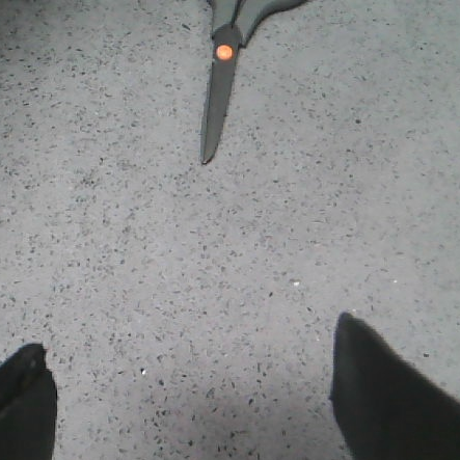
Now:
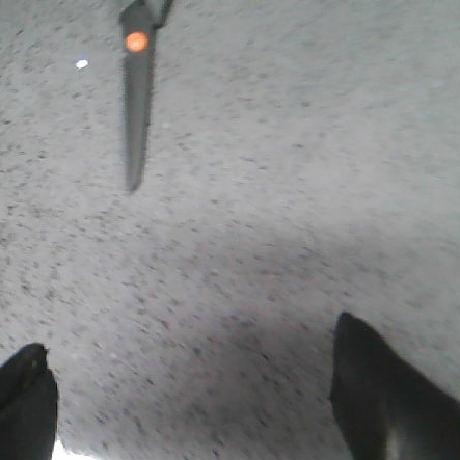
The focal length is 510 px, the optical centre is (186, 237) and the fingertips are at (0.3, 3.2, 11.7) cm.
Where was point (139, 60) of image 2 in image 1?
[224, 67]
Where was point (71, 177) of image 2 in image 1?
[156, 144]
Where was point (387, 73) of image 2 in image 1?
[428, 109]
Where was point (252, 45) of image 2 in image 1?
[317, 72]
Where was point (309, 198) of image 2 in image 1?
[357, 191]
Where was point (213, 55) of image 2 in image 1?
[284, 74]
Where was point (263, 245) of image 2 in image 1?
[312, 221]
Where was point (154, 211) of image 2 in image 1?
[222, 180]
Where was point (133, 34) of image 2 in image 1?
[222, 46]
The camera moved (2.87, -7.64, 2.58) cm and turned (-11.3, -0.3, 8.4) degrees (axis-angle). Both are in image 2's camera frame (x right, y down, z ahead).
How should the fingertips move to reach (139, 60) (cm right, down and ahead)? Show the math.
Match in image 1: (224, 67)
Lens distortion: small
With the camera's turn undone = (224, 67) rotated by (11.3, 0.3, -8.4) degrees = (195, -59)
Parallax in y = -59 - 60 = -119 px
Pixels from centre = -59 - 237 = -296 px
Depth = (focal length · move down - pixels from centre · move ahead) / parallax = (510 · (-7.64) - (-296) · 2.58) / (-119) = (-3896.4 - (-763.68)) / (-119) = -3132.72 / (-119) = 26.3 cm
Right of the camera = (x - centre x) · depth / focal length = (139 - 186) · 26.3 / 510 = -2.4 cm
Down from the camera = (y - centre y) · depth / focal length = (60 - 237) · 26.3 / 510 = -9.1 cm
From the fingertips = (right, down, depth) - fingertips = (-2.4, -9.1, 26.3) - (0.3, 3.2, 11.7) = (-2.7, -12.3, 14.6) cm
Between the fingers? no
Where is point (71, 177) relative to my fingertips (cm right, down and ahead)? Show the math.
Match in image 1: (156, 144)
Lens distortion: small
With the camera's turn undone = (156, 144) rotated by (11.3, 0.3, -8.4) degrees = (135, 41)
Parallax in y = 41 - 177 = -136 px
Pixels from centre = 41 - 237 = -196 px
Depth = (focal length · move down - pixels from centre · move ahead) / parallax = (510 · (-7.64) - (-196) · 2.58) / (-136) = (-3896.4 - (-505.68)) / (-136) = -3390.72 / (-136) = 24.9 cm
Right of the camera = (x - centre x) · depth / focal length = (71 - 186) · 24.9 / 510 = -5.6 cm
Down from the camera = (y - centre y) · depth / focal length = (177 - 237) · 24.9 / 510 = -2.9 cm
From the fingertips = (right, down, depth) - fingertips = (-5.6, -2.9, 24.9) - (0.3, 3.2, 11.7) = (-5.9, -6.1, 13.2) cm
Between the fingers? no
